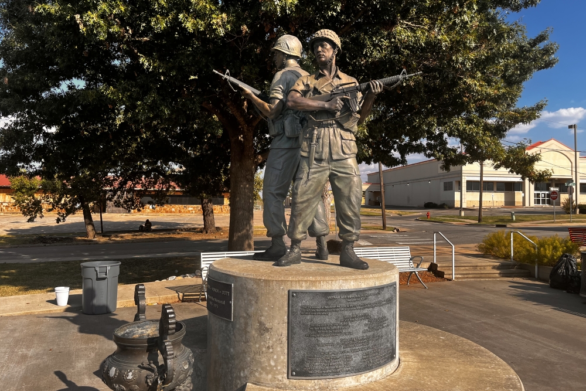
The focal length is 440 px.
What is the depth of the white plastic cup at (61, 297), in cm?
769.5
